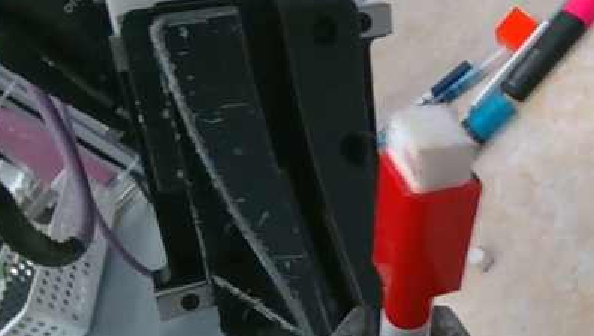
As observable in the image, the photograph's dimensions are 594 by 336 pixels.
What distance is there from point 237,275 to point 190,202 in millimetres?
25

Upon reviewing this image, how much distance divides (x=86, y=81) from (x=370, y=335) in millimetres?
165

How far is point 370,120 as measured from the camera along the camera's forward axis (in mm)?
191

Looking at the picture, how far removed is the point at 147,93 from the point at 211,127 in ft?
0.079

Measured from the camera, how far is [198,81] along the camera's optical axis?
0.562ft

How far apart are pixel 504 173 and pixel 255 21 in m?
0.311

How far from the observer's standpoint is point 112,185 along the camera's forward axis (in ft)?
3.480

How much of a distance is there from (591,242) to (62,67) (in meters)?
0.285

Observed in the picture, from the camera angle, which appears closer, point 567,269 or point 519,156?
point 567,269

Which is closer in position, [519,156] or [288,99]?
[288,99]

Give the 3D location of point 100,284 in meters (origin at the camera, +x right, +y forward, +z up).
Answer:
(-0.260, 0.929, -0.161)

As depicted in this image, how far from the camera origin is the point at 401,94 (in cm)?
61.8

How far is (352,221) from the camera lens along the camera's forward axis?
16.7 centimetres

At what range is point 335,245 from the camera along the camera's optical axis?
16.6 cm

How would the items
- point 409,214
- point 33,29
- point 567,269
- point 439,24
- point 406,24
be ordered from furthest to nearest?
point 406,24
point 439,24
point 567,269
point 33,29
point 409,214

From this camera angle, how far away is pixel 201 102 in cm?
17.1

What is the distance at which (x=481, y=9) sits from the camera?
23.37 inches

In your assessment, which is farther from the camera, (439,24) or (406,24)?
(406,24)

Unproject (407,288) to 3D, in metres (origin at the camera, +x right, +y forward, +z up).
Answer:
(0.018, 0.104, -0.020)

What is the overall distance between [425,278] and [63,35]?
17.9 centimetres

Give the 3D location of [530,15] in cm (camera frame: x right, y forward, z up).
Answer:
(19.4, 52.7, 12.8)

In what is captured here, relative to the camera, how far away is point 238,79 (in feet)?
0.568

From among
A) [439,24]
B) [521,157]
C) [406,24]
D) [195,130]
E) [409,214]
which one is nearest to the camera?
[409,214]
